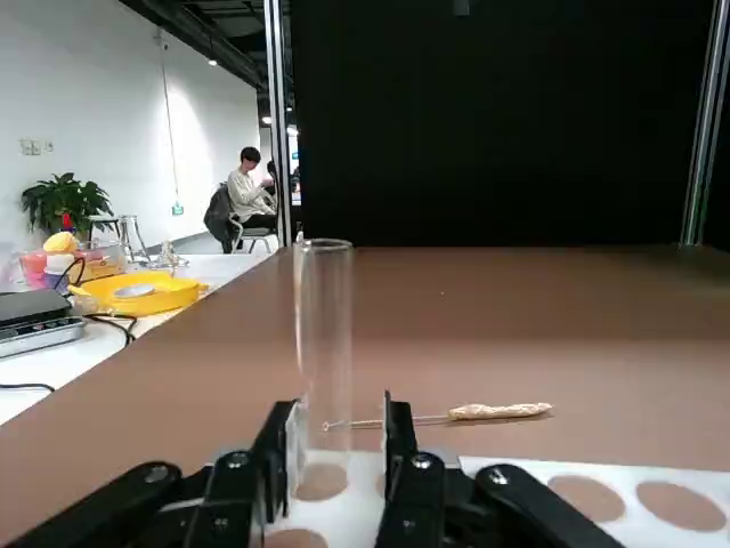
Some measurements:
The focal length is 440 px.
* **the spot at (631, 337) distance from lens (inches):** 21
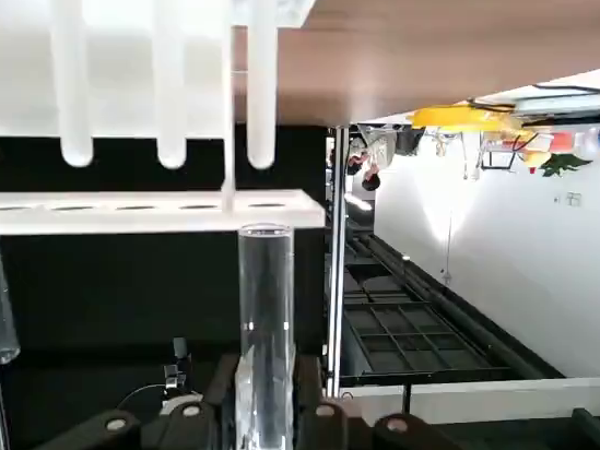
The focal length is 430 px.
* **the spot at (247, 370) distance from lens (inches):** 6
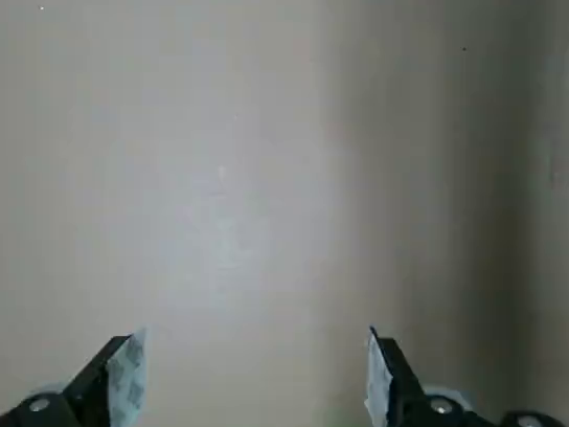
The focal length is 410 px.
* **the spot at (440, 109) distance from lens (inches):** 21
